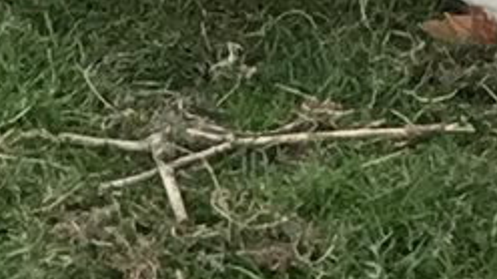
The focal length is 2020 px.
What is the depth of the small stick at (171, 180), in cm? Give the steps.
Edges: (154, 137), (183, 223)
True span ~ 14.7 cm
Span in the image = sqrt((183 - 154)**2 + (223 - 137)**2) = 91 px
Depth = focal length * true span / span in the image = 2020 * 14.7 / 91 = 326.3 cm
